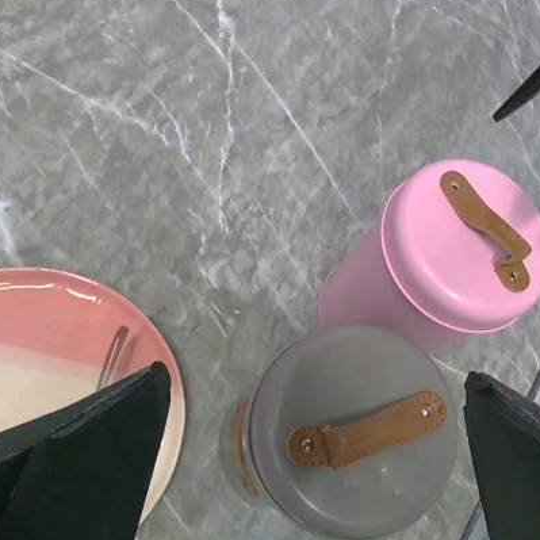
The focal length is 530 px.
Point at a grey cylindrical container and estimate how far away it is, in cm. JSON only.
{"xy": [343, 440], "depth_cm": 24.0}
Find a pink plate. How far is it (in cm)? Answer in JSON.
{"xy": [20, 336], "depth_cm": 35.8}
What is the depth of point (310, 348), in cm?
26.0
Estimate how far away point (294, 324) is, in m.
0.43
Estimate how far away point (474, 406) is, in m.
0.14
